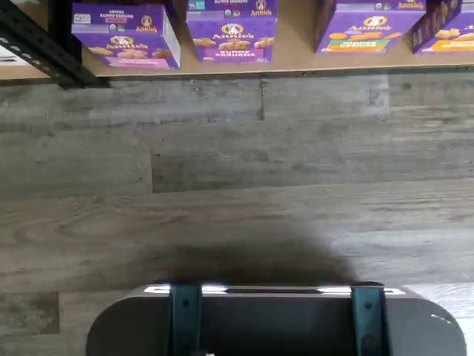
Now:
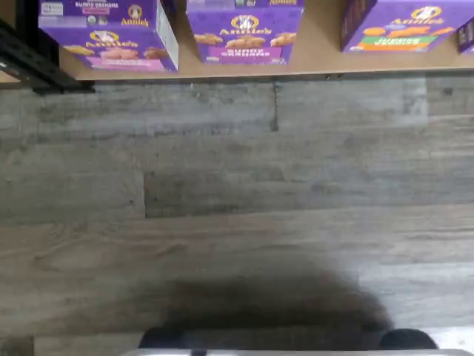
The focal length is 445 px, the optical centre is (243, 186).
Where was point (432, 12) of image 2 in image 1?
[380, 20]
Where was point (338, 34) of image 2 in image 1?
[313, 38]
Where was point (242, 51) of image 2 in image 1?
[232, 52]
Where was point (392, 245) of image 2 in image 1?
[359, 215]
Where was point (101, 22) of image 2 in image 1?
[119, 29]
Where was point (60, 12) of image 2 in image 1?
[88, 21]
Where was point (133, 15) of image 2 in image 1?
[145, 24]
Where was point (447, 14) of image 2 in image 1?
[392, 22]
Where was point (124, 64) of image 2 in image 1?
[136, 62]
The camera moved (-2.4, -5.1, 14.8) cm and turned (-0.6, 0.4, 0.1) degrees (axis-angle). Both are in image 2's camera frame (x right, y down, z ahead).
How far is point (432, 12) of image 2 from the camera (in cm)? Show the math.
Same point in image 1: (380, 20)
Lens distortion: small
Corrected for the turn = (380, 20) rotated by (0.6, -0.4, -0.1) degrees = (377, 15)
Disparity in x = 377 - 432 = -55 px
Pixels from centre = 377 - 243 = 134 px
Depth = (focal length · move right - pixels from centre · move ahead) / disparity = (445 · (-2.4) - 134 · 14.8) / (-55) = (-1068 - 1983.2) / (-55) = -3051.2 / (-55) = 55.5 cm
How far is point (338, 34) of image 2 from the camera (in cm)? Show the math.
Same point in image 1: (313, 38)
Lens distortion: small
Corrected for the turn = (313, 38) rotated by (0.6, -0.4, -0.1) degrees = (310, 33)
Disparity in x = 310 - 338 = -28 px
Pixels from centre = 310 - 243 = 67 px
Depth = (focal length · move right - pixels from centre · move ahead) / disparity = (445 · (-2.4) - 67 · 14.8) / (-28) = (-1068 - 991.6) / (-28) = -2059.6 / (-28) = 73.6 cm
